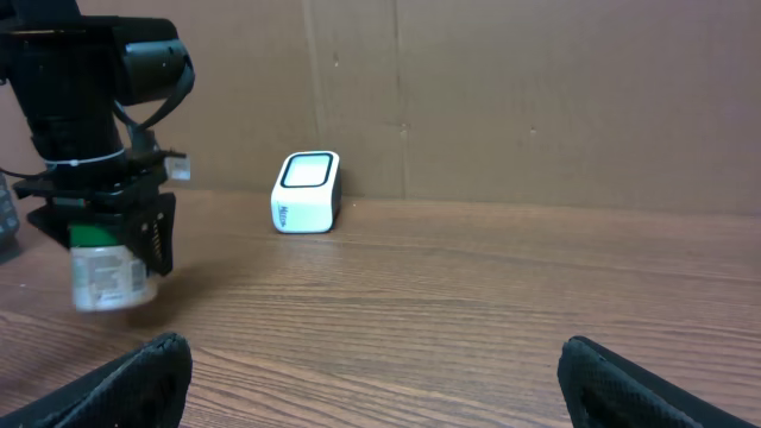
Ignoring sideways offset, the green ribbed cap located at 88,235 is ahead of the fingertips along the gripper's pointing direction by 8 in.
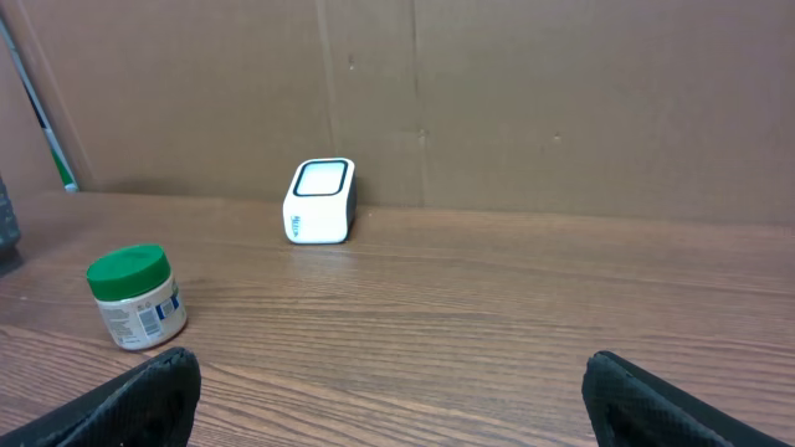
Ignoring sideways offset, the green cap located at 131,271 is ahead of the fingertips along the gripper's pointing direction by 10 in.
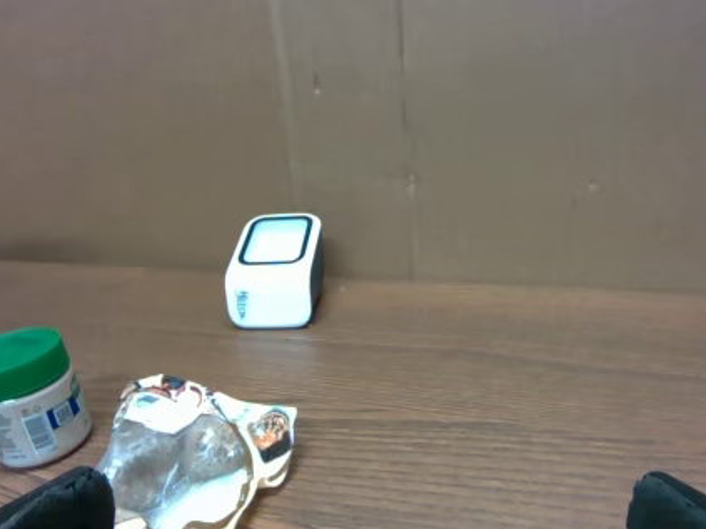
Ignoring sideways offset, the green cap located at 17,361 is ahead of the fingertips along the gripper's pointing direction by 10 in.
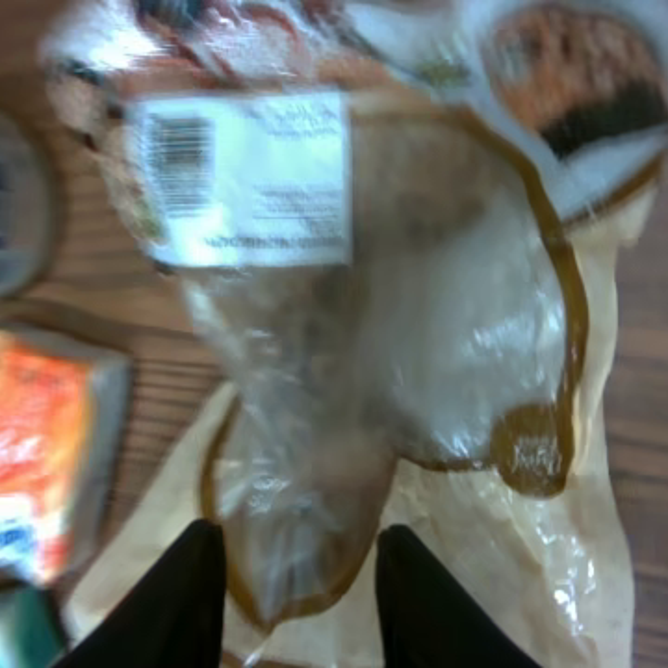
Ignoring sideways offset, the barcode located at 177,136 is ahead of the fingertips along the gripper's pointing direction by 3 in.
